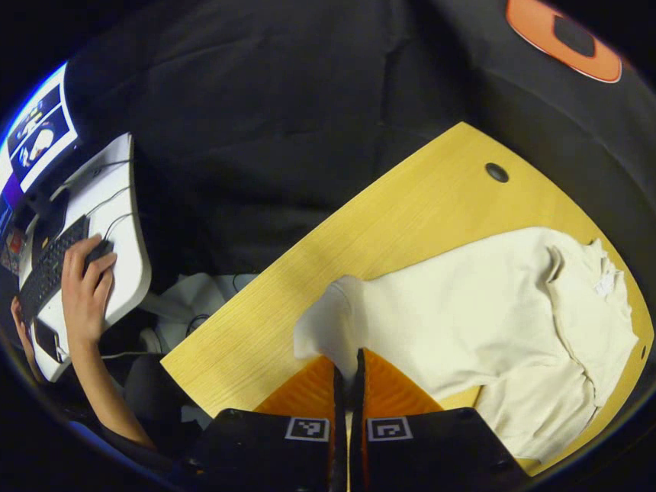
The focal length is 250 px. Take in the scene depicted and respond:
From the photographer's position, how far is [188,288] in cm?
95.4

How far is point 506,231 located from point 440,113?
411 millimetres

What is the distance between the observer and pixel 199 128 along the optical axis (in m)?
0.48

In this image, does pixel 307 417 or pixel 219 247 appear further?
pixel 219 247

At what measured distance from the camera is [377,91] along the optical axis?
51.4 cm

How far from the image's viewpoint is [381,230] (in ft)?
0.98

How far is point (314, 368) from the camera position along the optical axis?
4.55 inches

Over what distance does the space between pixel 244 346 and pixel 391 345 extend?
0.15m

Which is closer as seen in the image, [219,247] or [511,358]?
[511,358]

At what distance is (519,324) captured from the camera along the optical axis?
215 mm

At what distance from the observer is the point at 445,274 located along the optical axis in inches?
10.22

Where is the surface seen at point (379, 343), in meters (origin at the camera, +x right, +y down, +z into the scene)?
(0.049, 0.109, 0.219)

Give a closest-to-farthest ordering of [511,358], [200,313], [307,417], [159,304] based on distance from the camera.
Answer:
1. [307,417]
2. [511,358]
3. [159,304]
4. [200,313]

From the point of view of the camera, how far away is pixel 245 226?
3.022 ft

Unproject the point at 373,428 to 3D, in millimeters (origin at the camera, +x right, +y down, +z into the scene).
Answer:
(13, 69, 59)

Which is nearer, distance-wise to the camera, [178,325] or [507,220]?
[507,220]

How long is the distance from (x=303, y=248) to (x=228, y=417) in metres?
0.24

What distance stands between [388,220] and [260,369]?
253 millimetres

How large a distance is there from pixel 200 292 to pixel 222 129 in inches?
30.06

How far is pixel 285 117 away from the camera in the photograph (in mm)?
538

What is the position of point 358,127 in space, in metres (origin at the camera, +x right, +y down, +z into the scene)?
(0.077, -0.384, 0.618)

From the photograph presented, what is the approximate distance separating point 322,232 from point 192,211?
0.68 m

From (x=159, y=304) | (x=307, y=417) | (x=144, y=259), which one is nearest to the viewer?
(x=307, y=417)
